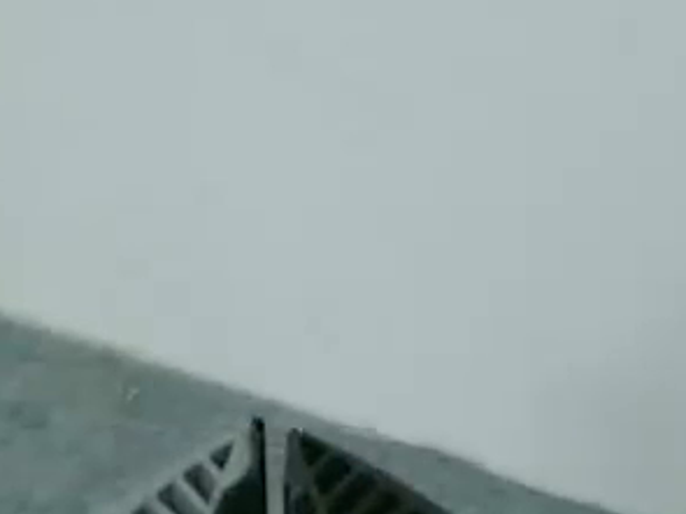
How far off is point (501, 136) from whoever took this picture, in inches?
I'd estimate 15.4 inches.

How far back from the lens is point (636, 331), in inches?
Close to 16.4 inches.

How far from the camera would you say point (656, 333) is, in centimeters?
It's about 41.4 centimeters away.

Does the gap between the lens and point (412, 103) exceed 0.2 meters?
Yes

